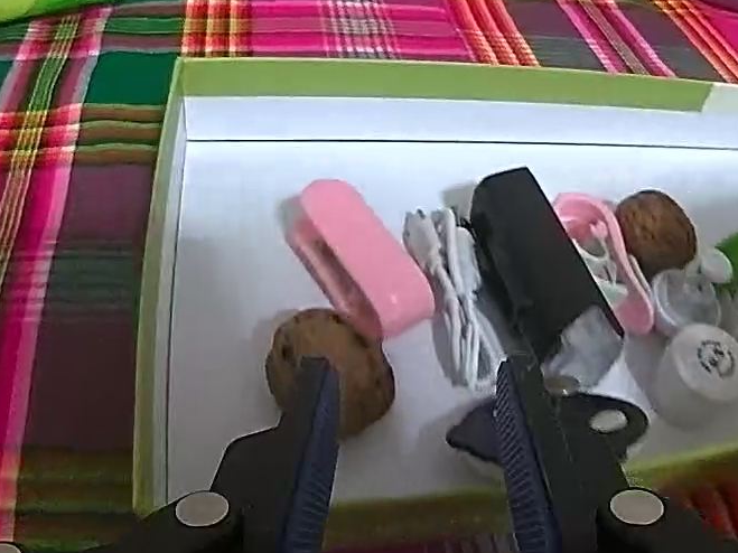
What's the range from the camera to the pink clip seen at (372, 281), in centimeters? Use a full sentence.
From where the picture was taken, the pink clip seen at (372, 281) is about 17.7cm away.

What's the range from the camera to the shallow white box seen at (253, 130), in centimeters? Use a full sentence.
From where the picture was taken, the shallow white box seen at (253, 130) is about 23.7cm away.

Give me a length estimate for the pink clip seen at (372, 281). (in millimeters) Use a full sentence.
Measured along its longest side, the pink clip seen at (372, 281) is about 48mm.

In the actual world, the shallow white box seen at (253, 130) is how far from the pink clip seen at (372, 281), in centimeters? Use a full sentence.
The direct distance between the shallow white box seen at (253, 130) and the pink clip seen at (372, 281) works out to 8.8cm.

